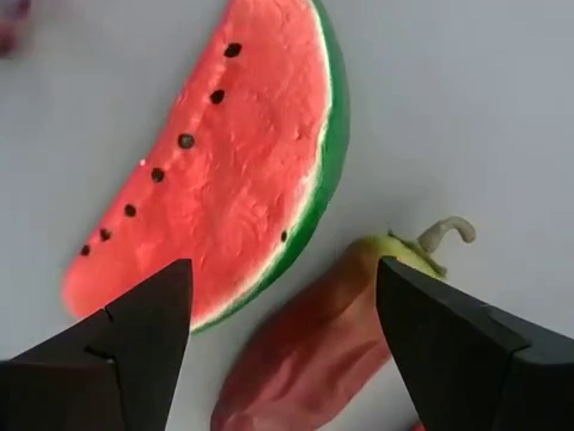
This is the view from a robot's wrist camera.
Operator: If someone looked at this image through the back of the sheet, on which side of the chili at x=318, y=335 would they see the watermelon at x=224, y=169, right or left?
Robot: Right.
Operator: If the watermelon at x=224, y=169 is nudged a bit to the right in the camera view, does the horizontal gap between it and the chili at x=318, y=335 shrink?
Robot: Yes.
